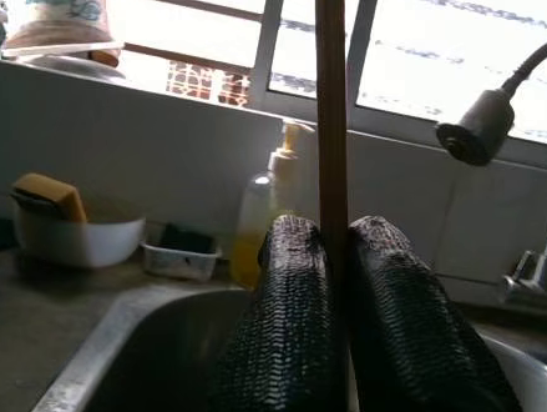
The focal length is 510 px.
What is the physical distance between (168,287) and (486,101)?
1.148 feet

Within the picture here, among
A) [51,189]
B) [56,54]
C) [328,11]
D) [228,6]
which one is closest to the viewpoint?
[328,11]

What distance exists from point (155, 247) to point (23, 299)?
13.8 centimetres

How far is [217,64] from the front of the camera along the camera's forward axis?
98.0 centimetres

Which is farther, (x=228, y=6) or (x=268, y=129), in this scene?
(x=228, y=6)

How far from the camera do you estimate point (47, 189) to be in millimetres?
493

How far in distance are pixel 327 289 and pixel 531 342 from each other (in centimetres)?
59.2

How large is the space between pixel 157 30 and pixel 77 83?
41.2 cm

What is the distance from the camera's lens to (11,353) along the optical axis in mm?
360

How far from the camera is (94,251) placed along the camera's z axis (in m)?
0.515

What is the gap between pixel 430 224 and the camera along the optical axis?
634mm

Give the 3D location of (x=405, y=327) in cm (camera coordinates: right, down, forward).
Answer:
(1.7, 1.6, 6.6)

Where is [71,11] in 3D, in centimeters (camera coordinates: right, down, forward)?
(-32.6, -31.4, 82.0)

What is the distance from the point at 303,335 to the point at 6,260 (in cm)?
53.2

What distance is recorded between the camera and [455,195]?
2.059ft

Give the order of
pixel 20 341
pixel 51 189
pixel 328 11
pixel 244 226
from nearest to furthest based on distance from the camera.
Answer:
pixel 328 11
pixel 20 341
pixel 51 189
pixel 244 226

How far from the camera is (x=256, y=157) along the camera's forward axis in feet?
2.014

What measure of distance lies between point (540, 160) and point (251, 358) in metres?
0.721

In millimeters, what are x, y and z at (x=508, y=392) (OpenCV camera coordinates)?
(28, 22, 61)

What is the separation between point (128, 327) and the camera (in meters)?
0.430

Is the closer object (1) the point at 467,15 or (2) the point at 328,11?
(2) the point at 328,11

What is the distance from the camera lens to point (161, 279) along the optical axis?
548mm
